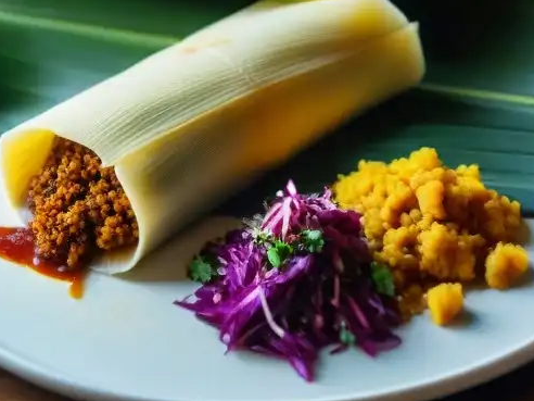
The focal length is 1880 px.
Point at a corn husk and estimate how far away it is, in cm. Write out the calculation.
Pixel: (226, 104)
Edge pixels: (9, 198), (412, 24)
Span in pixels = sqrt((412 - 9)**2 + (198 - 24)**2) = 439 px
True span ~ 13.4 cm
Distance from the camera = focal length * true span / span in pixels = 1880 * 13.4 / 439 = 57.4 cm
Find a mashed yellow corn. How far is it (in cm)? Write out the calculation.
Pixel: (434, 228)
Edge pixels: (343, 175), (517, 279)
Span in pixels = sqrt((517 - 343)**2 + (279 - 175)**2) = 203 px
True span ~ 5.8 cm
Distance from the camera = focal length * true span / span in pixels = 1880 * 5.8 / 203 = 53.7 cm
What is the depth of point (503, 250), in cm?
53.8
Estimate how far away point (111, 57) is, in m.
0.622
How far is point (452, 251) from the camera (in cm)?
53.3
